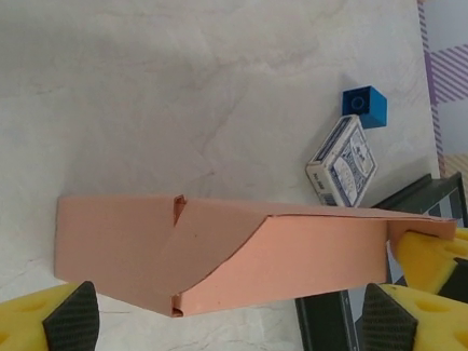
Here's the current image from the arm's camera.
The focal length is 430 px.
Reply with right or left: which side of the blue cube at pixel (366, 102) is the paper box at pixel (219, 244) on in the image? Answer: Left.
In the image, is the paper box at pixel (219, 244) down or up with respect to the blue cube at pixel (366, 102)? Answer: Down.
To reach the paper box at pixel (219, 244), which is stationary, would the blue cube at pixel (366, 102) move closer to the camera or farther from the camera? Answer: Closer.
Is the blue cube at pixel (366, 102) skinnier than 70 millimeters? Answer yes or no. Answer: Yes.
